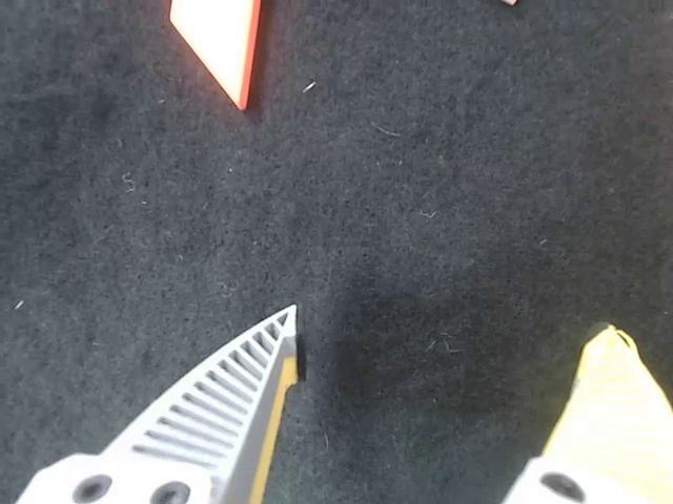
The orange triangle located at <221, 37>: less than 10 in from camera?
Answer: yep
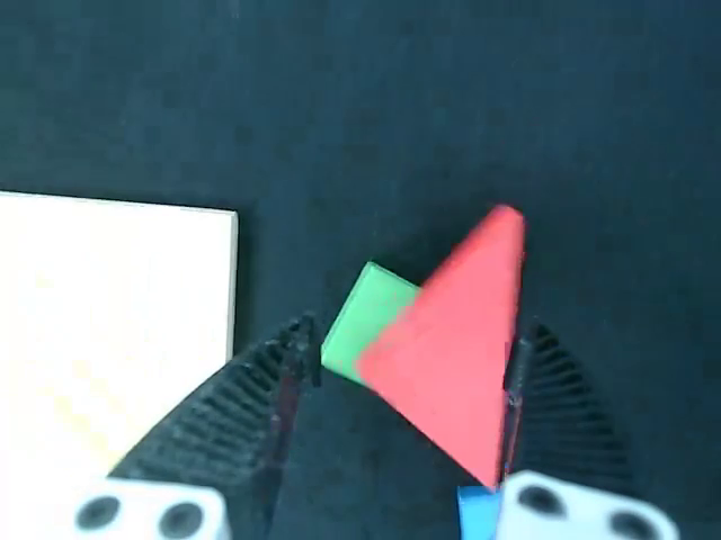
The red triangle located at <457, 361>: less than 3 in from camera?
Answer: nope
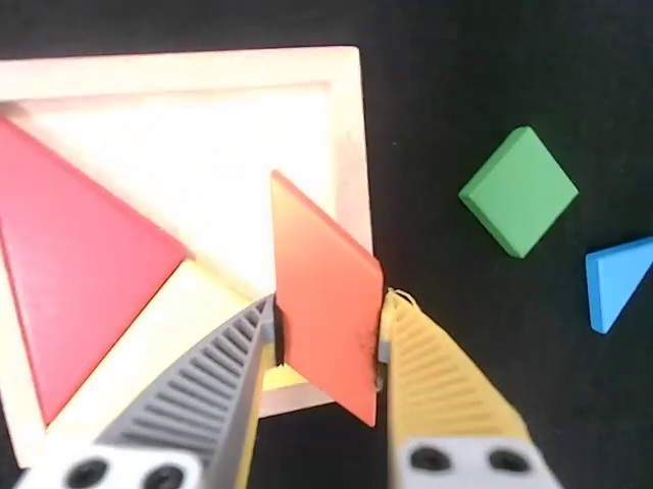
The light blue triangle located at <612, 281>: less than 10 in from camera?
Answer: yep
